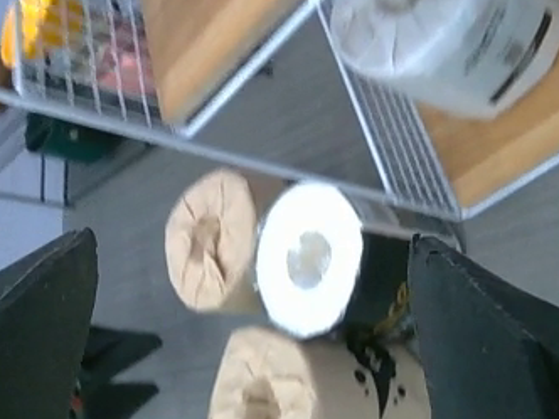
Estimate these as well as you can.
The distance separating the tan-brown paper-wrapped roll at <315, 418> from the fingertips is 10.4 in.
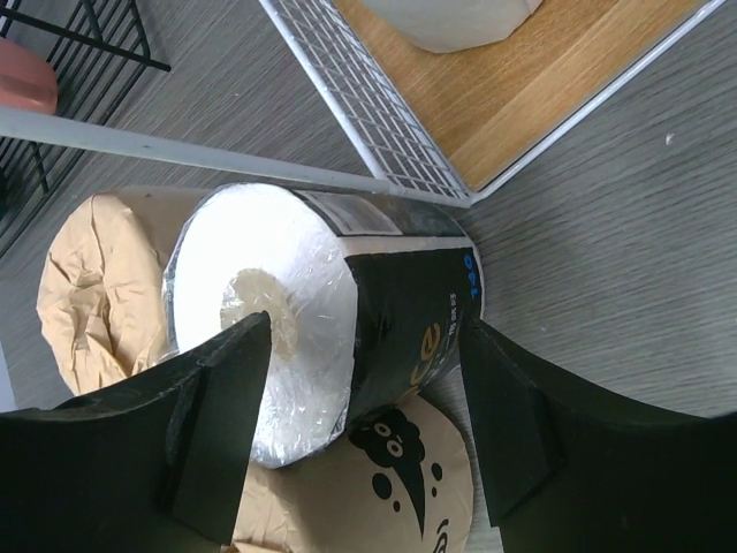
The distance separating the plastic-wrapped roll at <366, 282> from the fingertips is 0.9 in.
